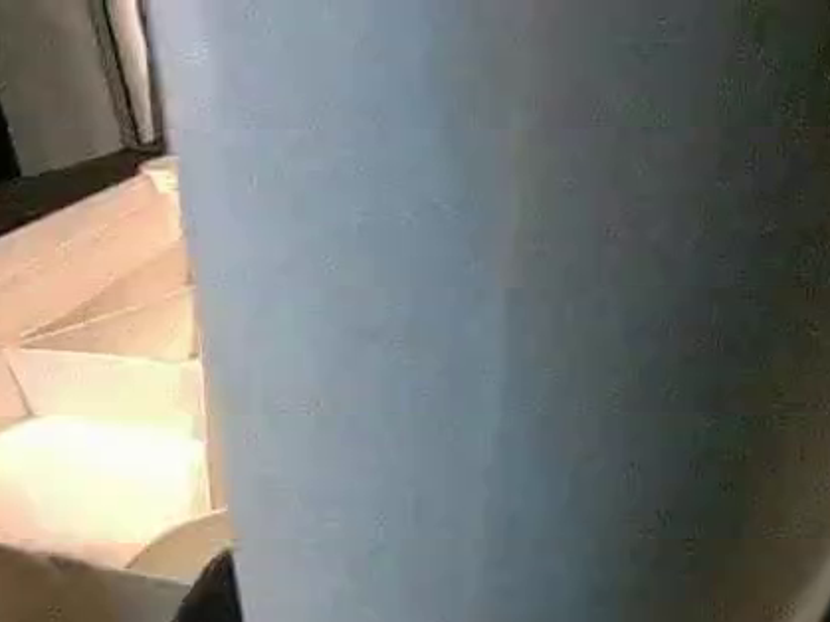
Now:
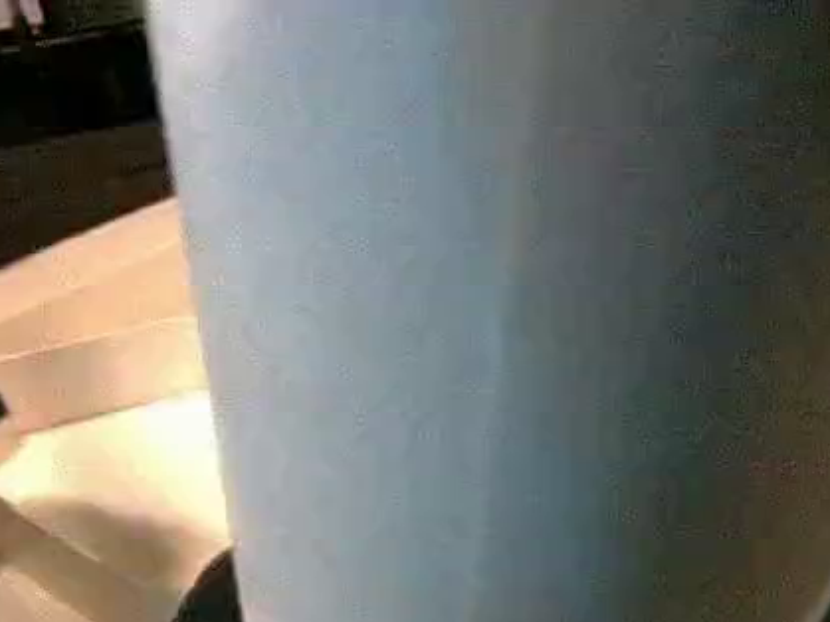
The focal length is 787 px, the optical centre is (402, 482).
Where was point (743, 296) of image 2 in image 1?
on the gripper
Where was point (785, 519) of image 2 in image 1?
on the gripper
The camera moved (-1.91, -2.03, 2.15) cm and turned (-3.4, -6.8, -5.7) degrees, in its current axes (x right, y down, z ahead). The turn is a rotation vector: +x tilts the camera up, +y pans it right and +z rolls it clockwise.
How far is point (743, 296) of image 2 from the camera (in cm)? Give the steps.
Match in image 1: it moves with the camera, so can't triangulate
Depth by eye ≈ 4.0 cm
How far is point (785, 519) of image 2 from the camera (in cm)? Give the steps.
Match in image 1: it moves with the camera, so can't triangulate
Depth by eye ≈ 4.8 cm
